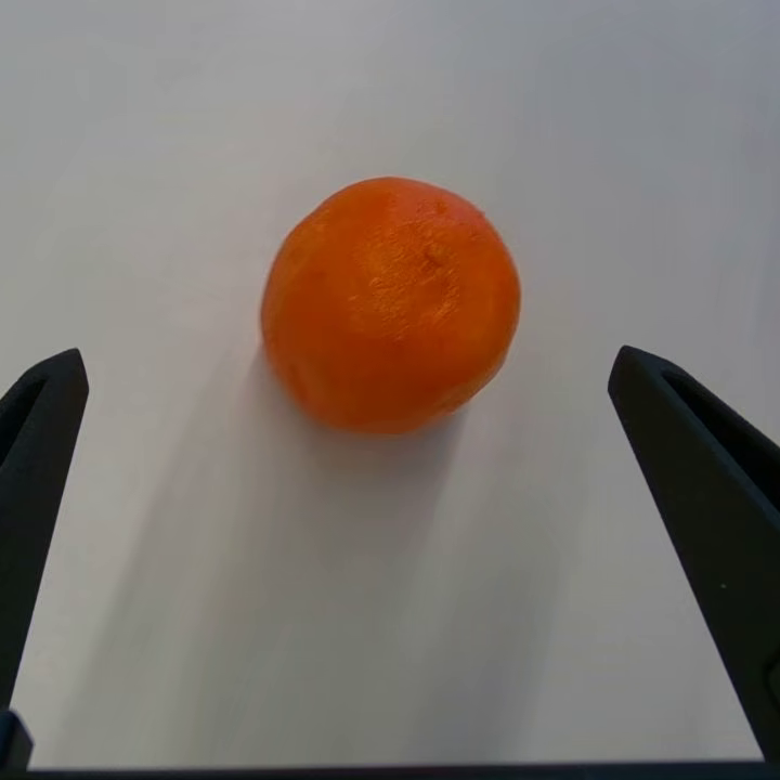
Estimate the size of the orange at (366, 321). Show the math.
Physical size ≈ 7.4 cm
Edge pixels: (282, 385), (493, 227)
Apparent size = sqrt((493 - 282)^2 + (385 - 227)^2) = 264 px
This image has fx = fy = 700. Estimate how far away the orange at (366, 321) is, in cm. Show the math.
Distance = focal length * physical size / apparent size = 700 * 7.4 / 264 = 19.6 cm
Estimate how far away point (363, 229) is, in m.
0.183
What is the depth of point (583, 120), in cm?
28.4
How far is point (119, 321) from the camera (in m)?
0.236
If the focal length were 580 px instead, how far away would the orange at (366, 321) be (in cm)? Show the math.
Distance = focal length * physical size / apparent size = 580 * 7.4 / 264 = 16.3 cm
